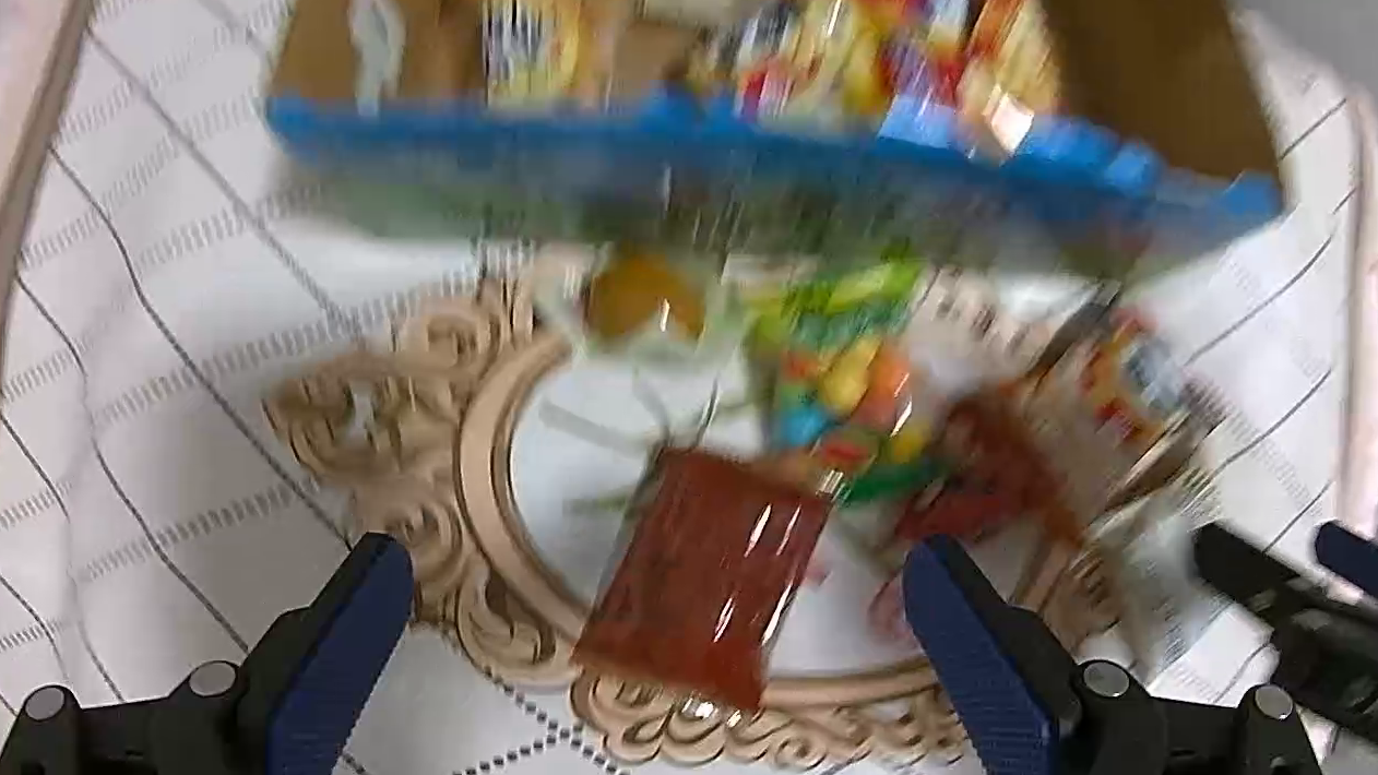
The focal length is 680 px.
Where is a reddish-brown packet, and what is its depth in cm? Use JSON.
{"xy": [705, 573], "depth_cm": 22.1}
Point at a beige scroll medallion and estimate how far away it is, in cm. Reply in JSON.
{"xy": [475, 481], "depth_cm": 22.6}
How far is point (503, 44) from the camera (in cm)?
22.0
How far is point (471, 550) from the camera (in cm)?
21.6
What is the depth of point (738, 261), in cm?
25.8
